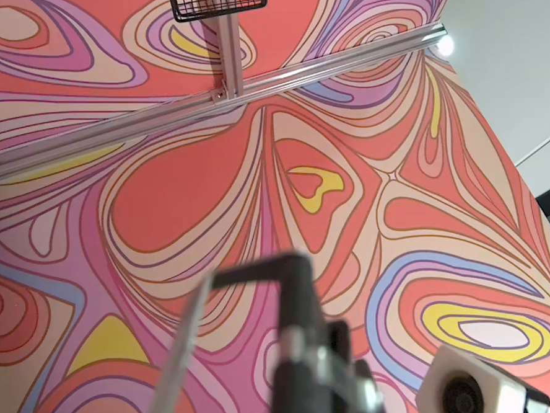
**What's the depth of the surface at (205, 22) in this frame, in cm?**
Approximately 65.2 cm.

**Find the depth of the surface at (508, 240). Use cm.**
Approximately 74.7 cm.

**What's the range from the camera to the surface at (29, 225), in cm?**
Approximately 75.7 cm.

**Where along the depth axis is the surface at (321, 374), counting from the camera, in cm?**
Approximately 6.4 cm.

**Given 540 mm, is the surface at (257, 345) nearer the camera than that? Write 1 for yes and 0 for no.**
0

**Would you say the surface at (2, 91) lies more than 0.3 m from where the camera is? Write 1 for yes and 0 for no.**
1

